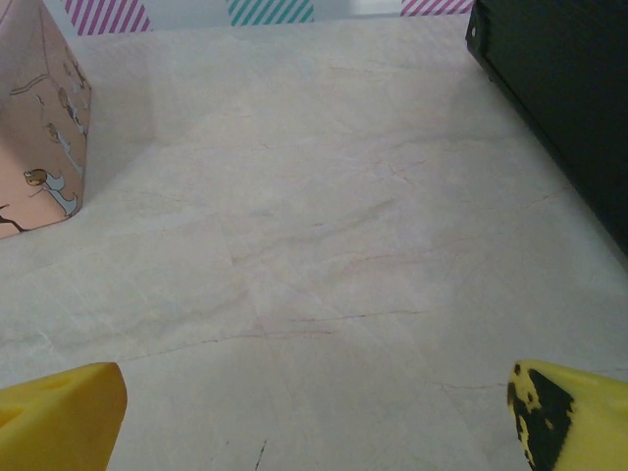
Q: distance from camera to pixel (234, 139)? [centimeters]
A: 26.6 cm from the camera.
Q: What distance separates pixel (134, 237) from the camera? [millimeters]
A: Approximately 217 mm.
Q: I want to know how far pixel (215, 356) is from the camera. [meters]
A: Roughly 0.168 m.
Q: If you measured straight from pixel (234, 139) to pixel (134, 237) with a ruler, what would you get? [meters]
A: Estimated: 0.095 m.
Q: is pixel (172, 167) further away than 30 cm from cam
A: no
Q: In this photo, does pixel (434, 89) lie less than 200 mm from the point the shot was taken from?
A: no
